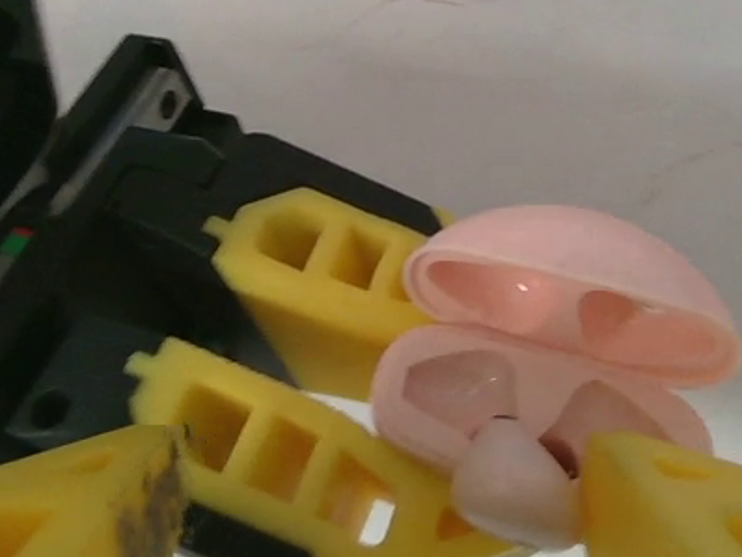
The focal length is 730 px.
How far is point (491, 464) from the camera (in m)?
0.094
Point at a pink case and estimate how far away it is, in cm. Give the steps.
Position in the image: (575, 317)
Endpoints: (445, 468), (667, 247)
Size in the image = sqrt((667 - 445)**2 + (468 - 247)**2) = 313 px
Real size ~ 4.2 cm
Depth = focal length * real size / size in the image = 730 * 4.2 / 313 = 9.8 cm
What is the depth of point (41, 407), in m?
0.105
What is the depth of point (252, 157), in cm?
12.7
